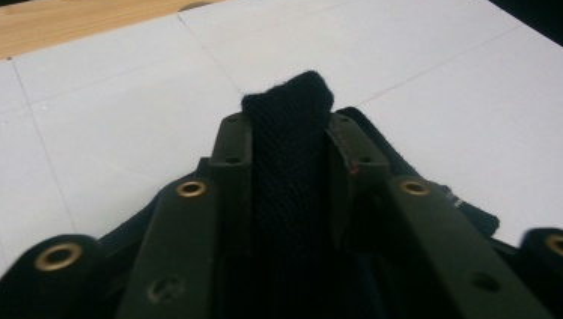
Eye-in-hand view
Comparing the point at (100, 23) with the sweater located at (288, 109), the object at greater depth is the point at (100, 23).
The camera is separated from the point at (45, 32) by 258 mm.
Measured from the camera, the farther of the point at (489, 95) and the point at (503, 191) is the point at (489, 95).
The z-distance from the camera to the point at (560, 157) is 227 mm.
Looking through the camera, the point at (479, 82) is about 260 mm away.
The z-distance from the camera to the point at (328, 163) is 101 mm.
